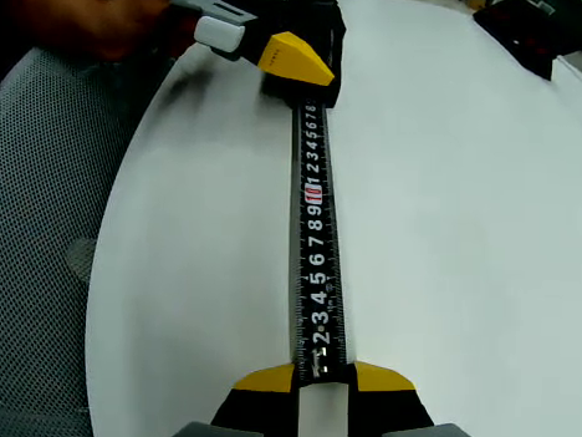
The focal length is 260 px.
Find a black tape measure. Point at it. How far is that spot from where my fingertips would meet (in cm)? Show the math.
Where the fingertips would meet: at (332, 353), depth: about 12.5 cm
Black tape measure: at (318, 351), depth: about 10.7 cm
Ahead = object depth - fingertip depth = 10.7 - 12.5 = -1.8 cm
Right of the fingertips: about -0.7 cm
Down from the fingertips: about -1.0 cm
Distance = sqrt(ahead^2 + right^2 + down^2) = sqrt((-1.8)^2 + (-0.7)^2 + (-1.0)^2) = 2.2 cm
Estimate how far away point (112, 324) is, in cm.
12.6
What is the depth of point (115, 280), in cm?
13.7
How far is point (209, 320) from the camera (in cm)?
13.1
